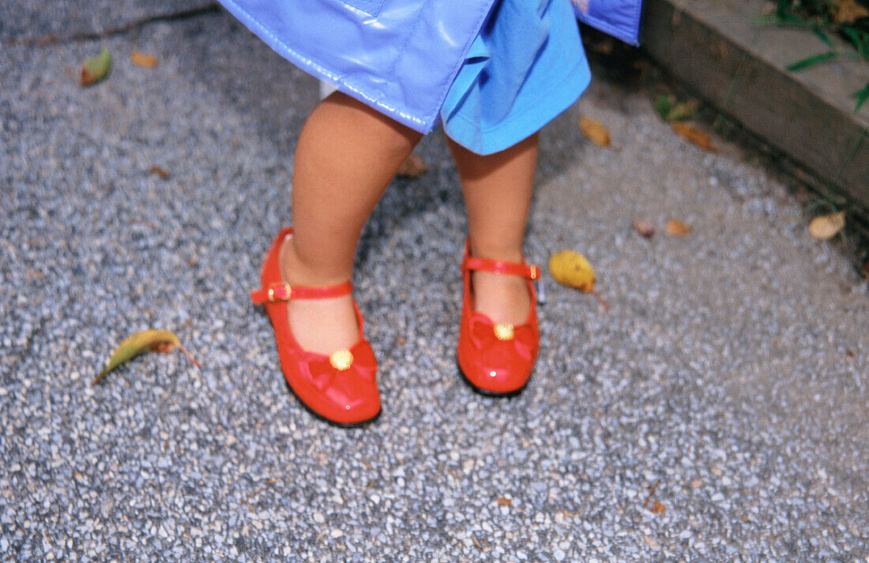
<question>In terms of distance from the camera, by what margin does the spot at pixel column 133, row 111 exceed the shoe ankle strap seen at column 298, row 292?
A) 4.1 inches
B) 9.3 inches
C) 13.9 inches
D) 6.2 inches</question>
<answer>B</answer>
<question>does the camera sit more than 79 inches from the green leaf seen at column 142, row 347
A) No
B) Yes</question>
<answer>A</answer>
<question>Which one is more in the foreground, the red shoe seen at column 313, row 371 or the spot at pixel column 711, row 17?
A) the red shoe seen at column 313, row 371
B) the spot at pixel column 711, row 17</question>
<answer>A</answer>
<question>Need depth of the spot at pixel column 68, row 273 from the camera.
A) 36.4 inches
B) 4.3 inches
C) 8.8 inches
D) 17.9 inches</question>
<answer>A</answer>
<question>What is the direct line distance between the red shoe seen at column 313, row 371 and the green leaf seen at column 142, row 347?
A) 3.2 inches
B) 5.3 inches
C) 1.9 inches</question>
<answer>B</answer>
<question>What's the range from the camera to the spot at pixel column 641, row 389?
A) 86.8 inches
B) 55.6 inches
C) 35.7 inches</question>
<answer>C</answer>
